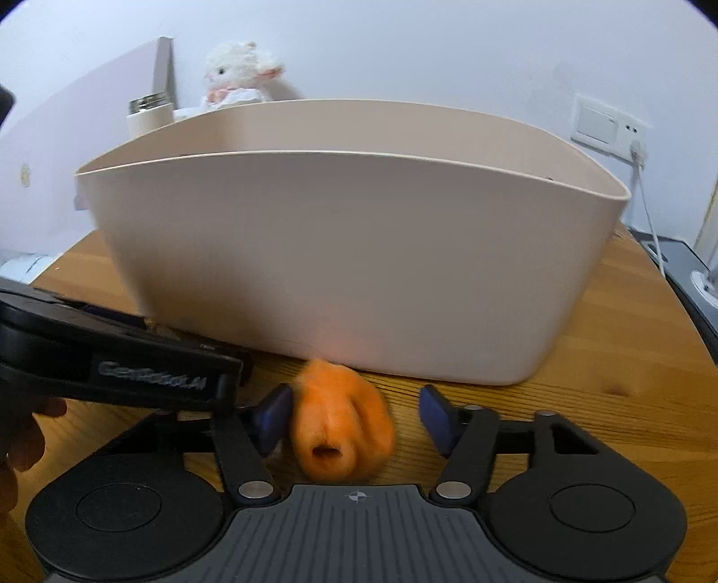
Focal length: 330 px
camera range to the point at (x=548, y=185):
8.6 centimetres
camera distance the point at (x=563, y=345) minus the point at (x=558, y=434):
12.8 centimetres
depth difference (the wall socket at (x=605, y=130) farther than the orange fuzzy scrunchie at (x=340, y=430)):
29.2 centimetres
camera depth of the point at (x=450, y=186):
9.2 centimetres
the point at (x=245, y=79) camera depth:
41.7 centimetres
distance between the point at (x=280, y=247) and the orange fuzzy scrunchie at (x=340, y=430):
7.0 centimetres
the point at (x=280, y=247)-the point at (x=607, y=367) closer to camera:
the point at (x=280, y=247)
